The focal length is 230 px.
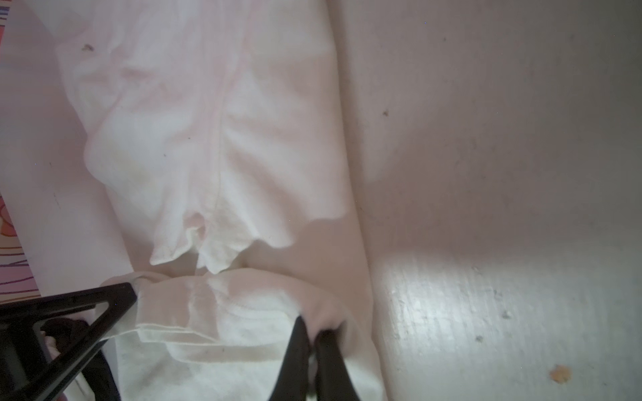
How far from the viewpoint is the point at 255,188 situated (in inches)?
4.43

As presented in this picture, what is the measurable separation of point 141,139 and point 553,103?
210 millimetres

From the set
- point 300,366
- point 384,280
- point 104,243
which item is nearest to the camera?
point 300,366

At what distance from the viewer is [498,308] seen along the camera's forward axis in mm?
94

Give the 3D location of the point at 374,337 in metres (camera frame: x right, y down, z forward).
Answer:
(0.036, 0.071, 0.124)

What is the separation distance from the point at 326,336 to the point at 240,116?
0.09 metres

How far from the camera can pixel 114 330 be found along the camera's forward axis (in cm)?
17.0

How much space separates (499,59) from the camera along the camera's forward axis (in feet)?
0.26

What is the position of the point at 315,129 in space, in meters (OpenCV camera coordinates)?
(0.002, -0.029, 0.102)

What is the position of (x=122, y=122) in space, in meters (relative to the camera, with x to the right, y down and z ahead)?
(-0.127, -0.049, 0.153)

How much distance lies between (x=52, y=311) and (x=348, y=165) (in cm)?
21.7

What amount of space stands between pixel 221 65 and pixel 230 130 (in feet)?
0.11

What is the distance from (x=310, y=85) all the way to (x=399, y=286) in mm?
99

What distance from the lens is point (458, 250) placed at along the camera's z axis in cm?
9.6

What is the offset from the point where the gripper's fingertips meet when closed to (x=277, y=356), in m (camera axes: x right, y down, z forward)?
(-0.018, 0.038, 0.041)

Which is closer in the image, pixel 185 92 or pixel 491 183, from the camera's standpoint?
pixel 491 183

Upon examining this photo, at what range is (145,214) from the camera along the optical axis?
0.597ft

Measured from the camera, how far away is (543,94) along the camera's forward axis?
0.07 meters

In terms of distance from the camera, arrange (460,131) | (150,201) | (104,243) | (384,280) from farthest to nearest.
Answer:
(104,243) → (150,201) → (384,280) → (460,131)

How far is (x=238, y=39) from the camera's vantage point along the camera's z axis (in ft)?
0.36

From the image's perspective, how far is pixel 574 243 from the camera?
0.08m

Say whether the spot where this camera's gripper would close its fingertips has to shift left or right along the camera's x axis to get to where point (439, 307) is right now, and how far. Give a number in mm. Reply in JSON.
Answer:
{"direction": "right", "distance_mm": 62}

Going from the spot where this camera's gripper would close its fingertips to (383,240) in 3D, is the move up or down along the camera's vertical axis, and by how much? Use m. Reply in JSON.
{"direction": "up", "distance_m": 0.031}

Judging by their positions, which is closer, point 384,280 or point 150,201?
point 384,280

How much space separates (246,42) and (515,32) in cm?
10.4

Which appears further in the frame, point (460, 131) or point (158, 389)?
point (158, 389)

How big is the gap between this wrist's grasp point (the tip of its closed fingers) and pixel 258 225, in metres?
0.05
